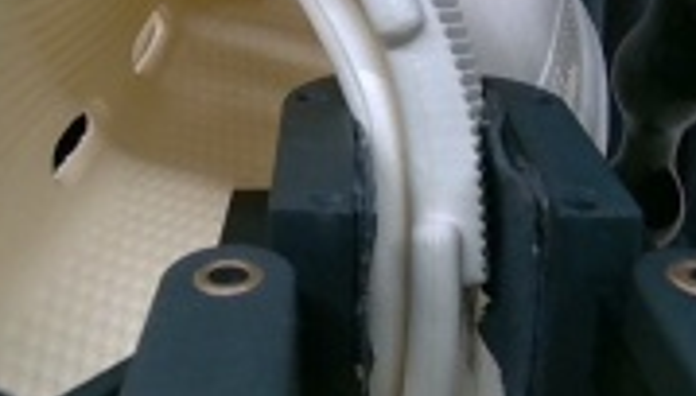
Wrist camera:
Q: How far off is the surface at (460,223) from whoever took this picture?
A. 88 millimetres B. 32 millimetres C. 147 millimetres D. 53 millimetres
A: A.
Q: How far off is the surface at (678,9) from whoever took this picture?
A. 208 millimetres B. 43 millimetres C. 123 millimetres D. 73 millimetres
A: C.
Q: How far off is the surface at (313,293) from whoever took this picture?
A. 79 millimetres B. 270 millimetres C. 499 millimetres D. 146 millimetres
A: A.
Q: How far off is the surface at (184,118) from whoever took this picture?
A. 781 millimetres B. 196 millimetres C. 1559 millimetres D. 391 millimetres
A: B.
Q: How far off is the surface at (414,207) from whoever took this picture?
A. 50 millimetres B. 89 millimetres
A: B.
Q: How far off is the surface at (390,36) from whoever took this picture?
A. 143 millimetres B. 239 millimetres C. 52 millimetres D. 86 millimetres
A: D.
